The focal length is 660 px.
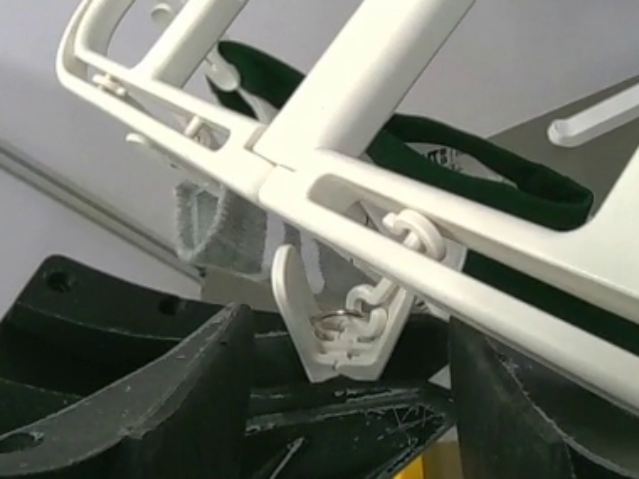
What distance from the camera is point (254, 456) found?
0.532 ft

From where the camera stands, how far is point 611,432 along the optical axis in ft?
0.259

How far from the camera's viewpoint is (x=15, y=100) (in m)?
0.916

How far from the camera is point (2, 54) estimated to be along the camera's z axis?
85.0 centimetres

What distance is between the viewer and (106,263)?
3.620ft

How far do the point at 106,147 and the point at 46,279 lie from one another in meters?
0.836

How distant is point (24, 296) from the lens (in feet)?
0.600

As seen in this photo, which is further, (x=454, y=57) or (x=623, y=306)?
(x=454, y=57)

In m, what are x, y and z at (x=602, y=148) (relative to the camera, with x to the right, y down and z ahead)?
(0.318, -0.102, 0.716)

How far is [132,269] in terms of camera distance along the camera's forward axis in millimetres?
1136

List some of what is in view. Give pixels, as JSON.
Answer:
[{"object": "dark green fabric band", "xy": [501, 177]}]

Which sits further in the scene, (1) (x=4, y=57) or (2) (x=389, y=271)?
(1) (x=4, y=57)

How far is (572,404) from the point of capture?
0.089 meters

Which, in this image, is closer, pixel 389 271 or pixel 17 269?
pixel 389 271

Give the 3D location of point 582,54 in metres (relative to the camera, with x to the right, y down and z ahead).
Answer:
(0.302, -0.212, 0.730)

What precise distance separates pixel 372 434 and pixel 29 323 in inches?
3.83
